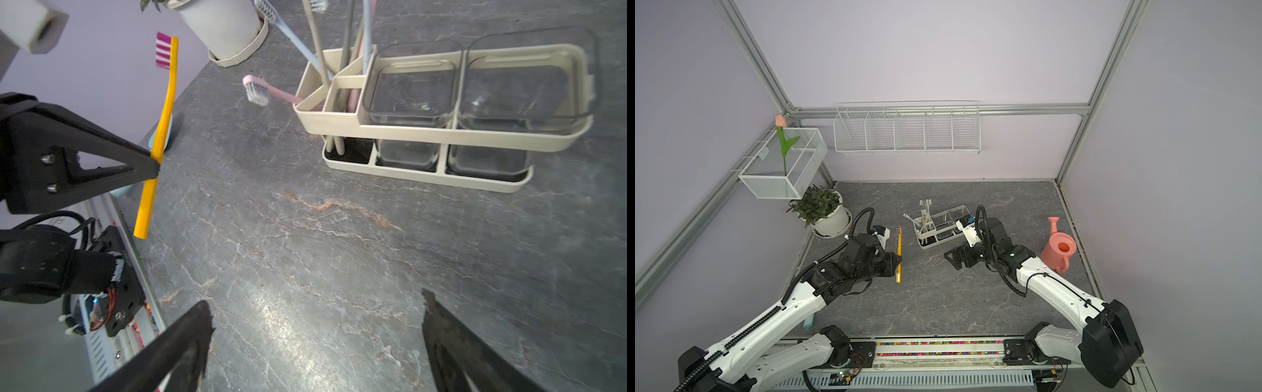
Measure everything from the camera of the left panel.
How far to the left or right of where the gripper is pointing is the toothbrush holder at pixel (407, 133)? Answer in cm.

Right by 8 centimetres

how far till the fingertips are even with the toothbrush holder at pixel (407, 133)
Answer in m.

0.14 metres

